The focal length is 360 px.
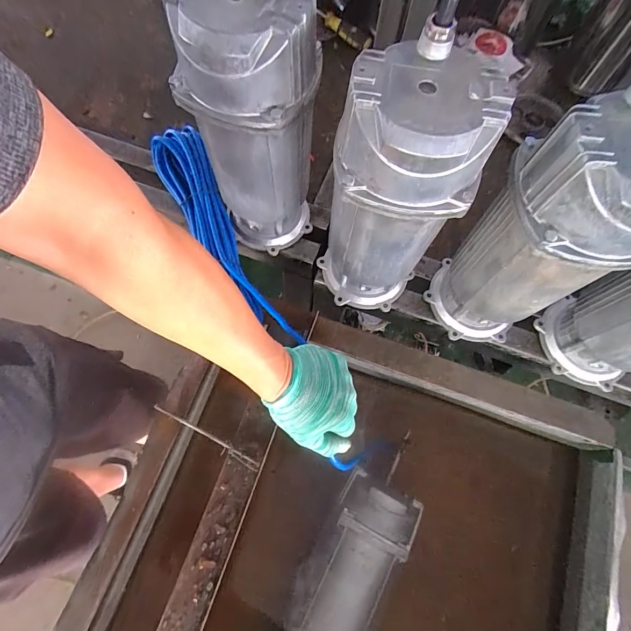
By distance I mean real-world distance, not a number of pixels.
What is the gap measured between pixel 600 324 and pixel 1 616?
65.97 inches

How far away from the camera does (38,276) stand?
1444 mm

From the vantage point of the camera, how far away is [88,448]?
2.021 feet

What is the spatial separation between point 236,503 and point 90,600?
0.591 feet

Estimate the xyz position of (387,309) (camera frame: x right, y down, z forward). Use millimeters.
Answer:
(104, -9, 514)

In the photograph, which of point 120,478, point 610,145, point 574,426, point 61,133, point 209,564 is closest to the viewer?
point 61,133

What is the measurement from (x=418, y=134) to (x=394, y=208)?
6.5cm

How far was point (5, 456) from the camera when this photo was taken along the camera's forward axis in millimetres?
341

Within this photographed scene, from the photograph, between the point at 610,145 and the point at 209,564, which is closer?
the point at 610,145

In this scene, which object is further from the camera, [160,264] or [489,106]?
[489,106]

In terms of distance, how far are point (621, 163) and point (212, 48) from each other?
1.023 ft

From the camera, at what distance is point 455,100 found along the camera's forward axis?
0.268 m

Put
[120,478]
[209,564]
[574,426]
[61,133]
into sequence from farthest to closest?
[120,478] > [574,426] > [209,564] > [61,133]

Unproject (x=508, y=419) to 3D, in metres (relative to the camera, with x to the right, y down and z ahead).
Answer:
(0.277, 0.149, 0.512)

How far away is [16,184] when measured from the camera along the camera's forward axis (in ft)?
0.592

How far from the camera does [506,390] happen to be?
1.628 ft

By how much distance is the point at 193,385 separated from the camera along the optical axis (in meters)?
0.481

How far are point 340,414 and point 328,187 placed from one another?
35.6 cm

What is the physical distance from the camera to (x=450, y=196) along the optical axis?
30.0 centimetres

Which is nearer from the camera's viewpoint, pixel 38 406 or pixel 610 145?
pixel 610 145

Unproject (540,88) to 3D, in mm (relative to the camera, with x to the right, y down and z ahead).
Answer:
(461, -464, 731)

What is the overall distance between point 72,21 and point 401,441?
1454 mm

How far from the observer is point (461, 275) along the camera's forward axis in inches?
17.37
